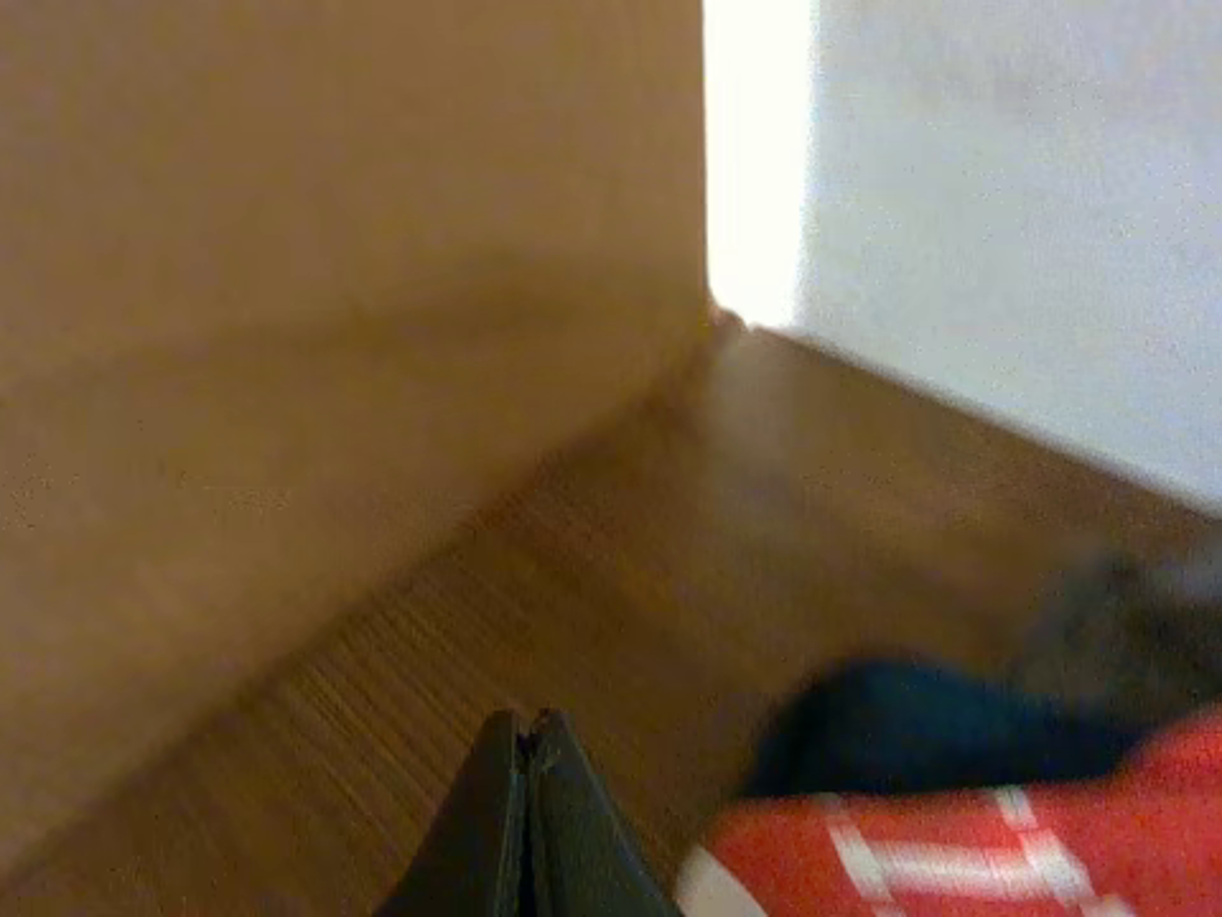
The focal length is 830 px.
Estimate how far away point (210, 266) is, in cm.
20.4
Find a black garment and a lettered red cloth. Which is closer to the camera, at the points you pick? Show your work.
Black garment: pixel (899, 727), depth ≈ 16.5 cm
Lettered red cloth: pixel (1205, 836), depth ≈ 13.3 cm
Compare the depths: 13.3 < 16.5
Closer to the camera: lettered red cloth
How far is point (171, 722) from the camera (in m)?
0.258
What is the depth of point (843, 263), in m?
0.319
